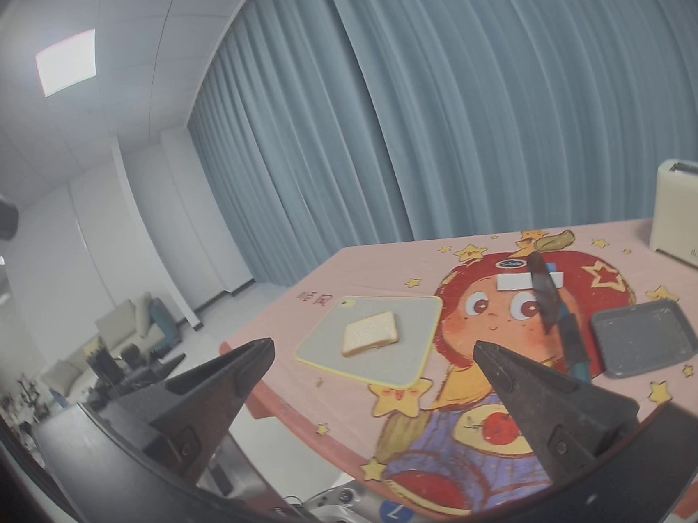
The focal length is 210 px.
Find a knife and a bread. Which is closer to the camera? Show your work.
Knife: pixel (556, 310), depth ≈ 21.1 cm
Bread: pixel (370, 332), depth ≈ 35.5 cm
Comparison: 21.1 < 35.5
Closer: knife
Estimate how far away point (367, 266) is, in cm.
65.4
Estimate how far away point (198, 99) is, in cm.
202.3
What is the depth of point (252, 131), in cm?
165.6
